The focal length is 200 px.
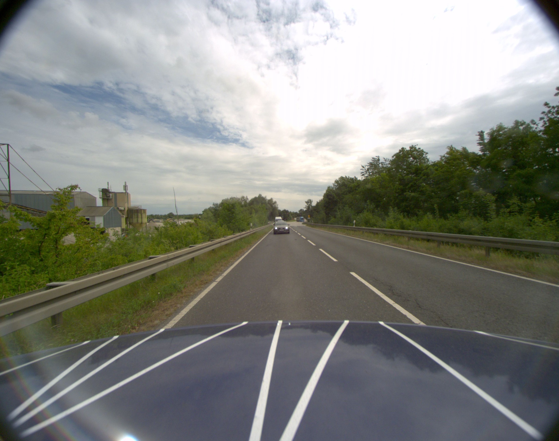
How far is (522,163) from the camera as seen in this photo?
15.5 m

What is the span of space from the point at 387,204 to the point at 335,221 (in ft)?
27.0

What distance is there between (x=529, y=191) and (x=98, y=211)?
90869 millimetres

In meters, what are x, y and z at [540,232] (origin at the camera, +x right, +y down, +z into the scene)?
(9.24, 0.34, 6.99)

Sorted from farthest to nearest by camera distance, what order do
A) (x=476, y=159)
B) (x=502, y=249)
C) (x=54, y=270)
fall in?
1. (x=476, y=159)
2. (x=502, y=249)
3. (x=54, y=270)

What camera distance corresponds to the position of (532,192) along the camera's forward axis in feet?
39.8

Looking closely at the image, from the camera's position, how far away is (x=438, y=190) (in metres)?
22.4

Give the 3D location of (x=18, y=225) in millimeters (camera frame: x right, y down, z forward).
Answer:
(-4636, 55, 3471)

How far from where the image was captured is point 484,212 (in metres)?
9.85

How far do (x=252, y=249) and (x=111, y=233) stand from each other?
6.29m

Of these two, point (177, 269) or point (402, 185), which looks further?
point (402, 185)

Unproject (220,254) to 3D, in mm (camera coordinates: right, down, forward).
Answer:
(-2711, 1429, 8831)

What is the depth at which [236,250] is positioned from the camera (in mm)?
9918

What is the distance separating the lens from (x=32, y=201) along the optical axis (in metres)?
58.2

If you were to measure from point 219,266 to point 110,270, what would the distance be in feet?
9.95

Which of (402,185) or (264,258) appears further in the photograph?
(402,185)

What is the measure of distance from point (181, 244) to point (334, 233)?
16.3 meters

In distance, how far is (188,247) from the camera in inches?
380

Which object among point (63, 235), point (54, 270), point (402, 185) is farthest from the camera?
point (402, 185)

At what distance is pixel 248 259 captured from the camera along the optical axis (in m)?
8.49

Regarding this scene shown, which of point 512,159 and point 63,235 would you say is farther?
point 512,159

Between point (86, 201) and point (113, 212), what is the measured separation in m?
8.25

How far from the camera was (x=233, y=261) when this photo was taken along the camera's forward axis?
804cm
